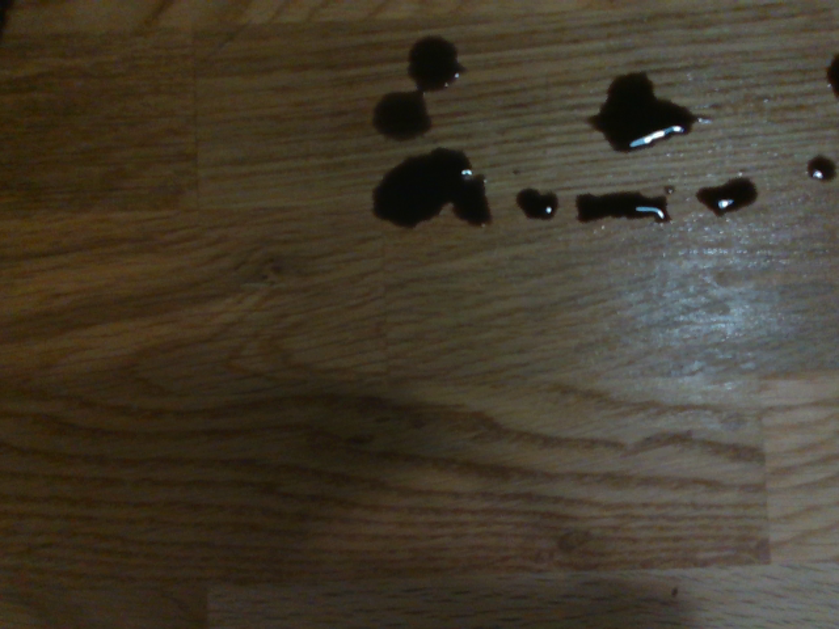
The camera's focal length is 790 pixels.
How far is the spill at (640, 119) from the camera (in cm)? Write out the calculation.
Real size ≈ 1.4 cm
Edges: (615, 149), (657, 99)
Apparent size = √((657 - 615)² + (149 - 99)²) = 65 px
Distance from the camera = focal length · real size / apparent size = 790 · 1.4 / 65 = 17.0 cm
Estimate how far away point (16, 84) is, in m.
0.179
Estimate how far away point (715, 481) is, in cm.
17.2
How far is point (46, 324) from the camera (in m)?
0.176
